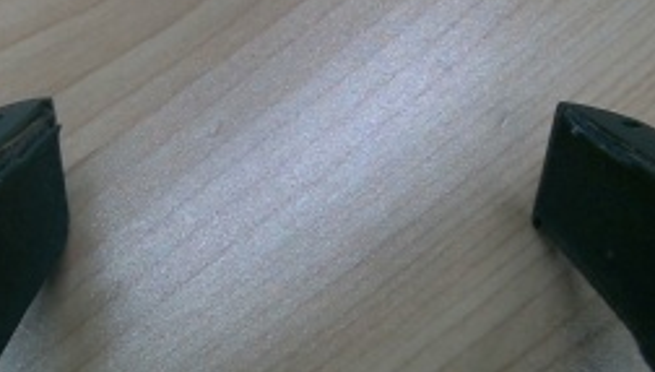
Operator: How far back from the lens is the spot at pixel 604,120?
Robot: 8.6 centimetres
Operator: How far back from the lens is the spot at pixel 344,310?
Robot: 9.9 centimetres
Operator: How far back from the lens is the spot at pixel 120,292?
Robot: 9.5 centimetres
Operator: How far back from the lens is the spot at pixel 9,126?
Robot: 7.4 centimetres
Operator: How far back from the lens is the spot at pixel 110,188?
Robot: 10.0 centimetres
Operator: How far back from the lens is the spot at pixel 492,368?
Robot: 9.9 centimetres
